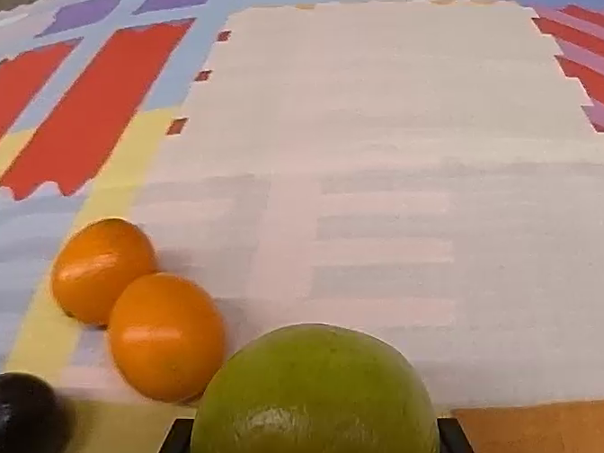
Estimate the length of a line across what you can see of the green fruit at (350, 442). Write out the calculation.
Actual span ~ 4.6 cm
Endpoints: (190, 442), (441, 442)
Apparent span = 441 - 190 = 251 px
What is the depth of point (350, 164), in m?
0.207
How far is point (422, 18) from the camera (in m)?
0.292
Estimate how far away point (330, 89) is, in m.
0.246
